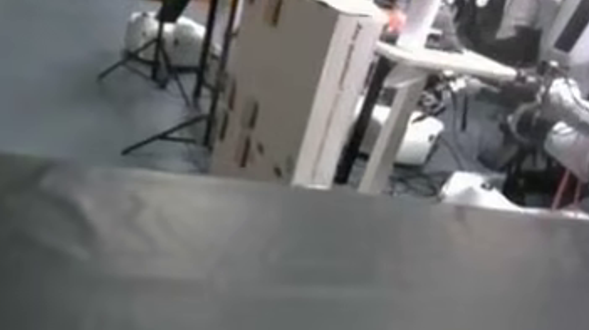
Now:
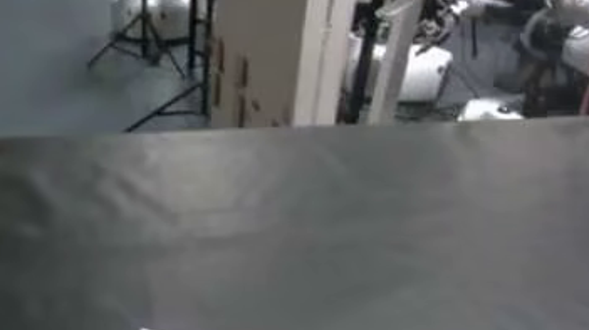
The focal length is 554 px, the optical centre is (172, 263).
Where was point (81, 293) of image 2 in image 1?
[122, 317]
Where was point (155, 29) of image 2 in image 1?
[166, 54]
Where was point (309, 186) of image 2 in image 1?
[322, 247]
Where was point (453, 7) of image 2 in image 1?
[452, 84]
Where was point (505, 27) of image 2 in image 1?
[494, 107]
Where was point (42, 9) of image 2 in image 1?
[59, 16]
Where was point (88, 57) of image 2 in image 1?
[98, 71]
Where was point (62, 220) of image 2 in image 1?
[105, 246]
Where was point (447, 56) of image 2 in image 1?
[439, 126]
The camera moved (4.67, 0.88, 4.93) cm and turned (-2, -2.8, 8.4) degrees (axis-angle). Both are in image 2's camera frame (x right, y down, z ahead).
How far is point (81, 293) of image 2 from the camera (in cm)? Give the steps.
Same point in image 1: (122, 317)
Lens distortion: small
Without the rotation = (122, 317) rotated by (2, 2.8, -8.4) degrees = (156, 302)
Parallax in x = 156 - 81 = 75 px
Pixels from centre = 156 - 172 = -16 px
Depth = (focal length * move right - pixels from centre * move ahead) / parallax = (554 * 4.67 - (-16) * 4.93) / 75 = (2587.18 - (-78.88)) / 75 = 2666.06 / 75 = 35.5 cm
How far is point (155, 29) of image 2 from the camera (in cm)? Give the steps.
Same point in image 1: (166, 54)
Lens distortion: small
Without the rotation = (166, 54) rotated by (2, 2.8, -8.4) degrees = (161, 33)
Parallax in x = 161 - 155 = 6 px, too small to triangulate
Depth ~ 330.4 cm
